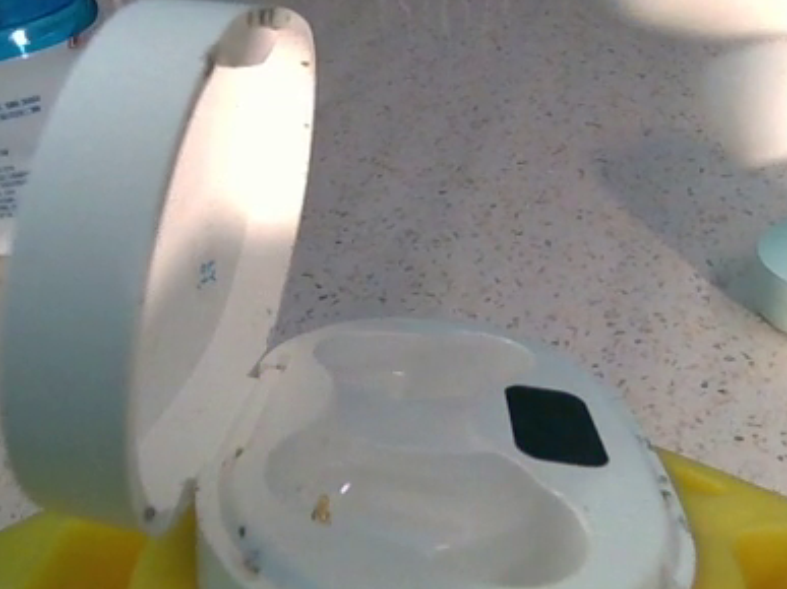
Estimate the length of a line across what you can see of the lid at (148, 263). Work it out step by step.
Actual size ≈ 3.6 cm
Endpoints: (92, 516), (206, 3)
Size in the image = √((206 - 92)² + (516 - 3)²) = 526 px
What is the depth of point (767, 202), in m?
0.312
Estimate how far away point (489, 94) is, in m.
0.414
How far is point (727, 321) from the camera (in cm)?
26.0
